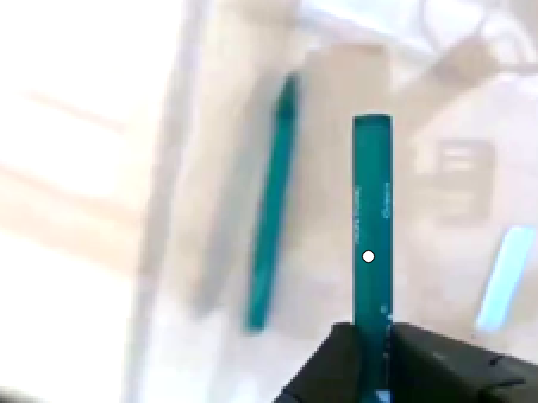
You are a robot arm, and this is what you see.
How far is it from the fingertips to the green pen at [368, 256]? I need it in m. 0.020 meters
